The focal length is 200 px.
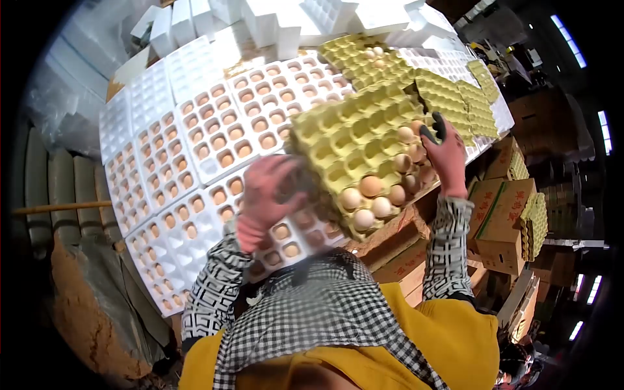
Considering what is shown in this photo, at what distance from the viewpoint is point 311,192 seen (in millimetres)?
530

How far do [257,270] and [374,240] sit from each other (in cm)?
112.6

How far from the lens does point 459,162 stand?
0.871 ft

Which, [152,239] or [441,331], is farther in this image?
[152,239]

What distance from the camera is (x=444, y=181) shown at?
27.9 centimetres

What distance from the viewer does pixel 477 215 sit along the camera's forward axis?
3.438 feet

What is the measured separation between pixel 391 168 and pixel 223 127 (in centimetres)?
45.1

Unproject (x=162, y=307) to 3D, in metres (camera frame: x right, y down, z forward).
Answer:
(-0.502, 0.354, 0.440)

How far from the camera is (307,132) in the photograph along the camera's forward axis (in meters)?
0.39

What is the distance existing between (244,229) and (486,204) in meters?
1.52

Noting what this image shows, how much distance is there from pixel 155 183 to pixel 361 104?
23.27 inches

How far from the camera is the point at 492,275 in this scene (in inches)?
62.55

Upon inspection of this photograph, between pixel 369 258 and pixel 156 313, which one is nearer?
pixel 156 313

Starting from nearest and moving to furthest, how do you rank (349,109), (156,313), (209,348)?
(209,348)
(349,109)
(156,313)

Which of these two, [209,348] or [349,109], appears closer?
[209,348]

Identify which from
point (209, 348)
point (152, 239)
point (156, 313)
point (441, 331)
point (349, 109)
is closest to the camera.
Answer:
point (441, 331)

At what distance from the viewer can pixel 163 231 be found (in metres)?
0.45

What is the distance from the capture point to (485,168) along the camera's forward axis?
139.9cm

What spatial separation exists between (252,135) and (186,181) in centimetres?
23.0

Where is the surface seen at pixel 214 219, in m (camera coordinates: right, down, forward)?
(-0.272, 0.051, 0.491)

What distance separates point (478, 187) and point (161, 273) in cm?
203.6

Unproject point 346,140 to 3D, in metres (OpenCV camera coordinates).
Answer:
(0.065, -0.123, 0.388)

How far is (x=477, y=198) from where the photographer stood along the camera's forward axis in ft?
3.80
